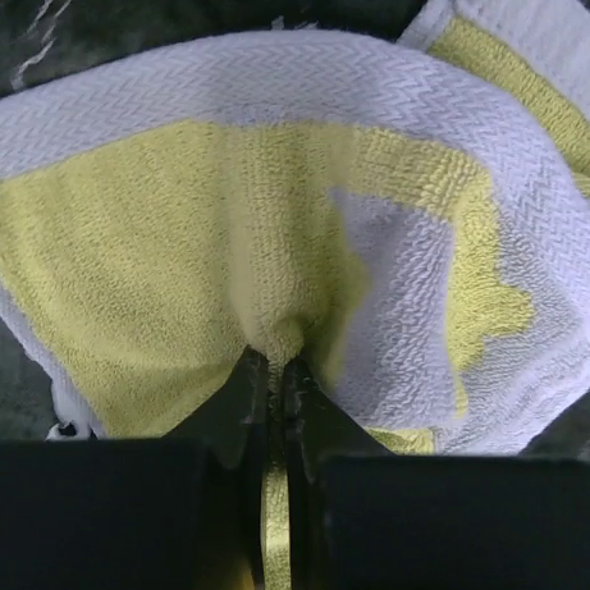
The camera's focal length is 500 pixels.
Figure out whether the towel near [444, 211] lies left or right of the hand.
Right

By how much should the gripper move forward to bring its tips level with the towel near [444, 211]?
0.2 inches

